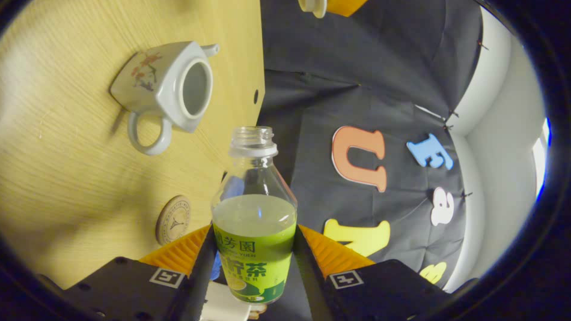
| point [391, 62] distance from lens | 86 cm. |
| direct distance point [287, 49]–point [206, 273] | 104 cm. |
| point [374, 36] → point [391, 62] length | 20 cm. |
| point [308, 123] to point [198, 274] dist | 83 cm. |
| nearest pick (point [308, 123], point [253, 257]) | Point [253, 257]. |
| sensor-to-point [198, 274] distance | 7 cm. |
| point [206, 273] distance from lens | 9 cm. |
| point [374, 36] distance to camera | 76 cm. |
